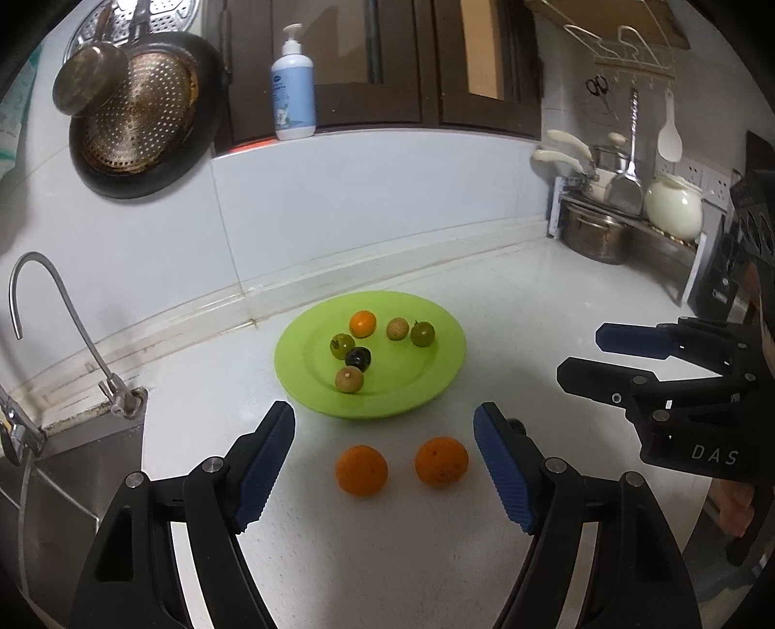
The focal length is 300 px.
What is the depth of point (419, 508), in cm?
19.4
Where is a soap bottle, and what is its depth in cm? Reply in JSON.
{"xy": [294, 121], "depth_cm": 31.1}
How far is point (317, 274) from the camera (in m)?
0.43
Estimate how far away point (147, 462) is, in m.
0.21
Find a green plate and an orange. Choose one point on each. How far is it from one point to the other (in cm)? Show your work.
Green plate: at (405, 376), depth ≈ 30.3 cm
Orange: at (442, 457), depth ≈ 19.6 cm
Gap across the image ≈ 4.7 cm
Depth gap = 30.3 - 19.6 = 10.7 cm
Distance = √(gap across the image² + depth gap²) = √(4.7² + 10.7²) = 11.7 cm
